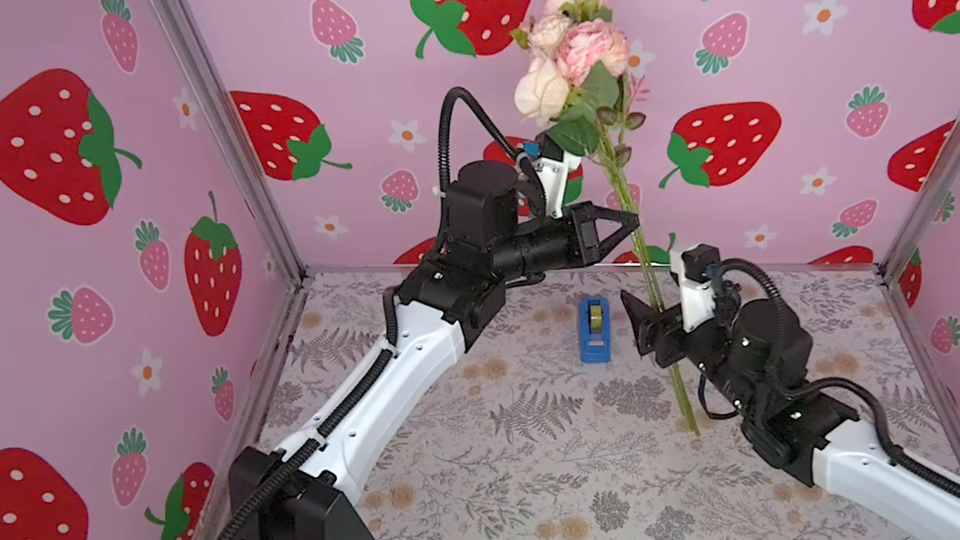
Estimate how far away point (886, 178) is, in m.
1.127
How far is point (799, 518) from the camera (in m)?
0.913
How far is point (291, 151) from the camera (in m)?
1.060
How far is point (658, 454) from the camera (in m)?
0.981
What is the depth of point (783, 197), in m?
1.154
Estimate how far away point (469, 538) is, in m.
0.899
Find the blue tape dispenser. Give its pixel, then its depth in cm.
(596, 313), 108.5 cm
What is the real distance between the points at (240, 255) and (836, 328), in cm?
106.9
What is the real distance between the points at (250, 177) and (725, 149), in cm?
80.9
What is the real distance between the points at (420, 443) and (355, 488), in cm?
50.9
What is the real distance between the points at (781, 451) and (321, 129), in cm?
87.5
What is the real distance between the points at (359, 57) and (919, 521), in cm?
92.8
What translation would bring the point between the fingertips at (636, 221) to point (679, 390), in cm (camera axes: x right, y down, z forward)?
6.4, 20.0, 8.0
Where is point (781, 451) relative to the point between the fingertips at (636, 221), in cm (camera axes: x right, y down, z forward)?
12.2, 23.7, -12.4
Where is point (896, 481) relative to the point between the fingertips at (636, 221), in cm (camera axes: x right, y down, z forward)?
19.1, 24.8, -19.7
